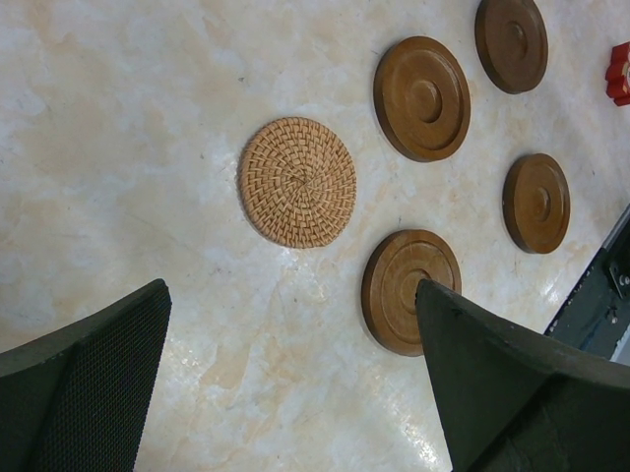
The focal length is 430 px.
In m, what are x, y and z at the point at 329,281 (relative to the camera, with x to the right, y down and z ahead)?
(0.011, 0.036, 0.336)

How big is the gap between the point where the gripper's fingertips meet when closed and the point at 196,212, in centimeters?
15.3

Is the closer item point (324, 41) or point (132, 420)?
point (132, 420)

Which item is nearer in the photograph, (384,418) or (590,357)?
(590,357)

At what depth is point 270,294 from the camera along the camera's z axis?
0.309 metres

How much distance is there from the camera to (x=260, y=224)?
29.9cm

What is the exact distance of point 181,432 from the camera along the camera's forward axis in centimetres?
27.4

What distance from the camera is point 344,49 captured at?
0.345 m

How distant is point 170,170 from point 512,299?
1.231 feet

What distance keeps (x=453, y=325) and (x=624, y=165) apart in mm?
626

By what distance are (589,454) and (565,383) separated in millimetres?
10

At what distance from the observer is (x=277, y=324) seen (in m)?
0.311

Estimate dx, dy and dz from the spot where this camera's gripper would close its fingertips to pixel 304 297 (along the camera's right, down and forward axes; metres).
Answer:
(0.000, 0.027, 0.175)

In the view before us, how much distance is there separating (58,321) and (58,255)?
3.8 centimetres

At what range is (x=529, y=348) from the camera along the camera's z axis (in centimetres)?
8.9

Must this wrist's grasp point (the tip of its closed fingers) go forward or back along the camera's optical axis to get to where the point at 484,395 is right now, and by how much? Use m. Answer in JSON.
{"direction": "back", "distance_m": 0.050}

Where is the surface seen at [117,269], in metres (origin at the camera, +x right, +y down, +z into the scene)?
(-0.121, 0.021, 0.253)

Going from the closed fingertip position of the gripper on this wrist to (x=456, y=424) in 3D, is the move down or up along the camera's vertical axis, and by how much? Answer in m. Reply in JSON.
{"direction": "down", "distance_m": 0.031}

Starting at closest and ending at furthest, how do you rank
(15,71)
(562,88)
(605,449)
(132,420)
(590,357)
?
1. (605,449)
2. (590,357)
3. (132,420)
4. (15,71)
5. (562,88)

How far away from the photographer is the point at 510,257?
0.461 metres

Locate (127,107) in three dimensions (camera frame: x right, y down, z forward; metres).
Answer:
(-0.116, -0.080, 0.256)

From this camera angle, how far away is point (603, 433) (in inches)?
2.47

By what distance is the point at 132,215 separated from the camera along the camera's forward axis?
258mm

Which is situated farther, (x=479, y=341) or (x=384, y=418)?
(x=384, y=418)

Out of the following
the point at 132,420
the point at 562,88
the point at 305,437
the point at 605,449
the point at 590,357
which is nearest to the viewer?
the point at 605,449

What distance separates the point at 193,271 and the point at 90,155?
9.5 centimetres

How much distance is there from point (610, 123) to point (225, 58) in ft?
1.758
